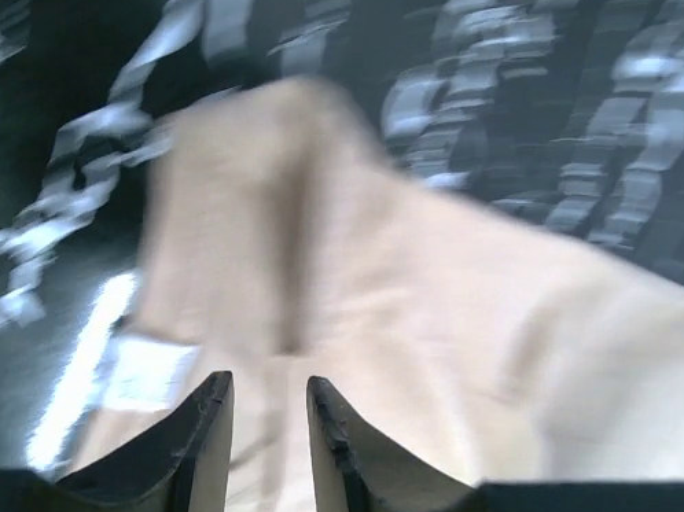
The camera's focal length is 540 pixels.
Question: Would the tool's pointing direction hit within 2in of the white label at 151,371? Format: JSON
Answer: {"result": false}

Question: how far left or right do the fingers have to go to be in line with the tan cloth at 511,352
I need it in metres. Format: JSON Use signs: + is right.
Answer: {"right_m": 0.140}

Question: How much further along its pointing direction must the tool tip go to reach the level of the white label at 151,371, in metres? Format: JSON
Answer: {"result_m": 0.044}

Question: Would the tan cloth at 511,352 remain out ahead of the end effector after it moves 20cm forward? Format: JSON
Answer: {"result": false}

